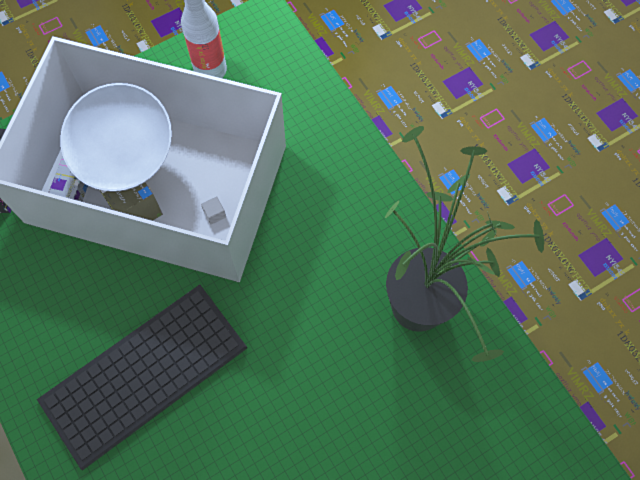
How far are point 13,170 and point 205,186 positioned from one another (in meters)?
0.304

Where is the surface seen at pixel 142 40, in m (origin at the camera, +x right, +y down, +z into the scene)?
(-0.515, -0.579, 2.168)

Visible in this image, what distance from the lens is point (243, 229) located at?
1.138 meters

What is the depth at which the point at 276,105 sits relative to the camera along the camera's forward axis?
3.747 feet

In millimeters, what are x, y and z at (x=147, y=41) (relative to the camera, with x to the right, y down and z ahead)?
(-500, -576, 2167)

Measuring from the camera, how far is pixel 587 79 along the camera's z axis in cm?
212.2

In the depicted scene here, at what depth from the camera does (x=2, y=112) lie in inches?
81.89

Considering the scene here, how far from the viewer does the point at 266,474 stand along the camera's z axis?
110.9cm

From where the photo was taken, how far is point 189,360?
1156 mm

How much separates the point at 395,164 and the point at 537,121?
93.0 centimetres

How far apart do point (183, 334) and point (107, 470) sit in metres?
0.228

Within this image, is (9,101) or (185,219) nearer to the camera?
(185,219)

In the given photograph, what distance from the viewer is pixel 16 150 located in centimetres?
116.0

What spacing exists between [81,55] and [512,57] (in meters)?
1.350

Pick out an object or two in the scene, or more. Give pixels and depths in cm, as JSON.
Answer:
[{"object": "bowl", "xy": [116, 137], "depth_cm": 120.2}, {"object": "keyboard", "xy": [140, 376], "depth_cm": 114.4}]

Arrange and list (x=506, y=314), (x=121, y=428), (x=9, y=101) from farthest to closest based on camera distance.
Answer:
(x=9, y=101)
(x=506, y=314)
(x=121, y=428)

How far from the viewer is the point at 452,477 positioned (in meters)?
1.108

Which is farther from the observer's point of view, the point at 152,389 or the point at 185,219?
the point at 185,219
